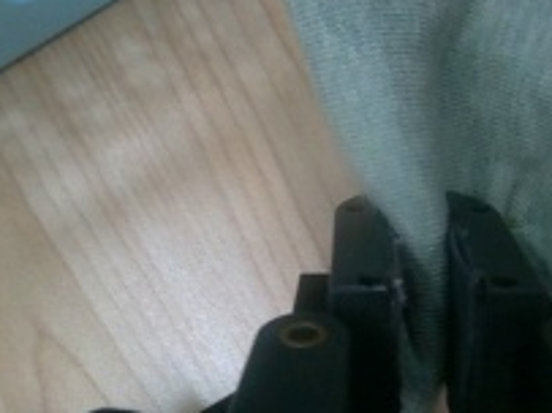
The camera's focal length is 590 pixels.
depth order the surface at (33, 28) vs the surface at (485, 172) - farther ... the surface at (33, 28)
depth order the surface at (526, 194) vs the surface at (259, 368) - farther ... the surface at (526, 194)
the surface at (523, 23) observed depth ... 8.3 cm
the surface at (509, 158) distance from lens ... 8.6 cm
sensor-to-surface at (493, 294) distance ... 6.9 cm
